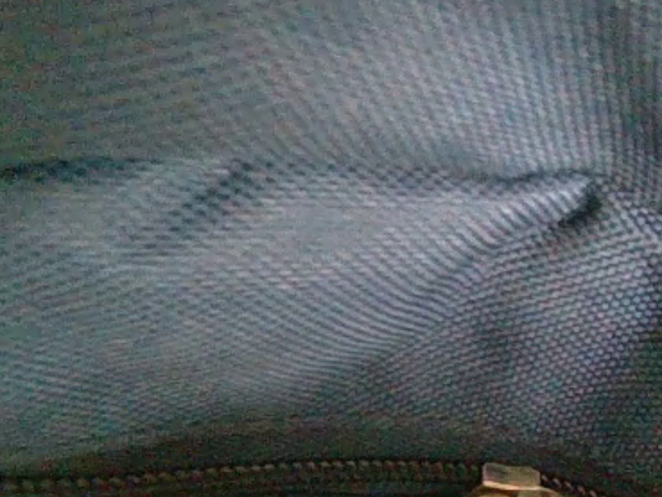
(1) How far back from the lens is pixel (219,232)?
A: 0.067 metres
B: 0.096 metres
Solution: A
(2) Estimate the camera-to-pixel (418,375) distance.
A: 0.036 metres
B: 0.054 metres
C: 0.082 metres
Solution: C
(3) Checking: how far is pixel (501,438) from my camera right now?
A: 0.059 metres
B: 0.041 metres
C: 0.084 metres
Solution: C
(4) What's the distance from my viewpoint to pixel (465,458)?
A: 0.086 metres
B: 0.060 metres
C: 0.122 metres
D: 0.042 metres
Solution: A
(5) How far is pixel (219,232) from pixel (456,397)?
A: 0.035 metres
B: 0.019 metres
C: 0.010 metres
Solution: A
